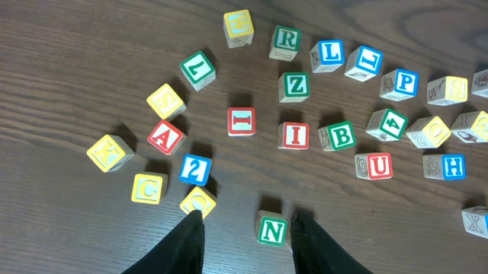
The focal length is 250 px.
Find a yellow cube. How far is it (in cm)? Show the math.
Pixel: (199, 201)
Opposite edges: (188, 194), (209, 212)
Apparent size = sqrt((209 - 188)**2 + (212 - 194)**2) = 28 px
Actual size ~ 3.0 cm
Depth = focal length * actual size / apparent size = 250 * 3.0 / 28 = 26.8 cm
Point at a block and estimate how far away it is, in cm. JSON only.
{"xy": [110, 152], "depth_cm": 26.3}
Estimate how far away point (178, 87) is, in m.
0.306
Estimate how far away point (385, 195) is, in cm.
32.3
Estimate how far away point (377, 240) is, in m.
0.318
